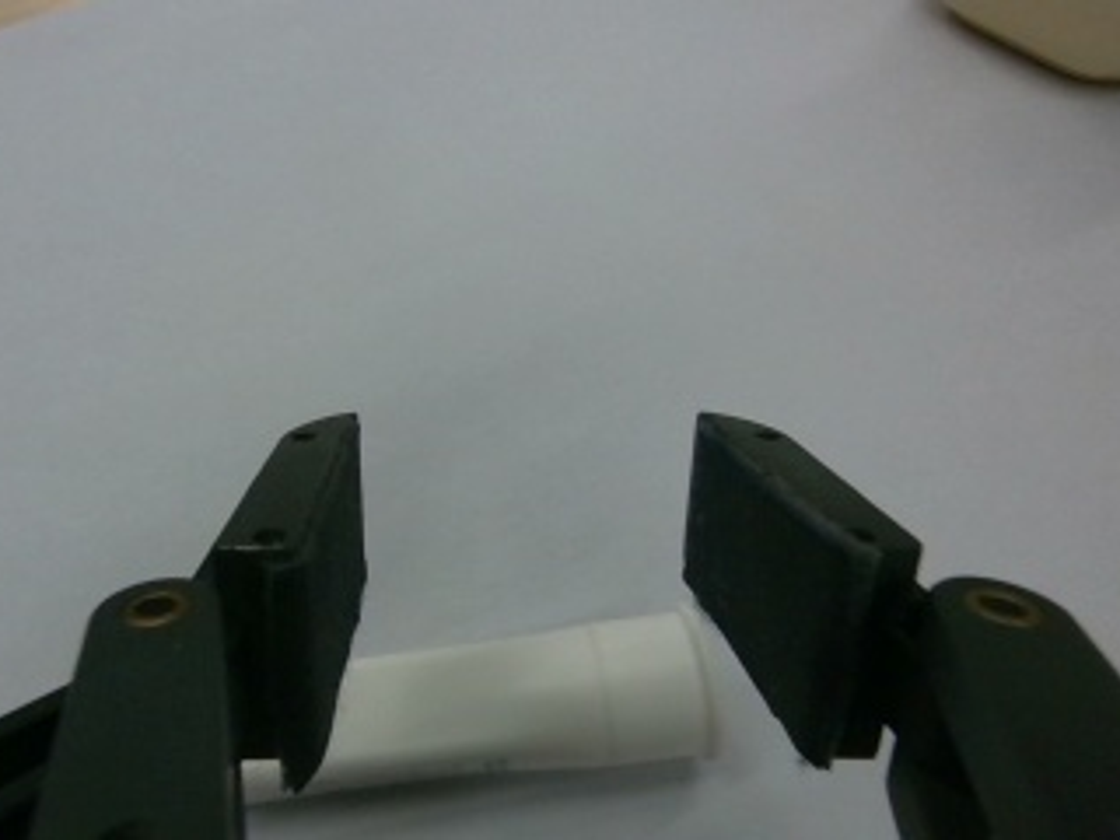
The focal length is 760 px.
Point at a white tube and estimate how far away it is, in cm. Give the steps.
Pixel: (586, 694)
Edge pixels: (501, 641), (512, 767)
Span in pixels = √((512 − 501)² + (767 − 641)²) = 126 px
Real span ≈ 2.0 cm
Distance from the camera = focal length × real span / span in pixels = 760 × 2.0 / 126 = 12.1 cm
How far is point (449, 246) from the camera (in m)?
0.22
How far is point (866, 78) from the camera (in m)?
0.24
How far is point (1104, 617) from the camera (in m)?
0.15
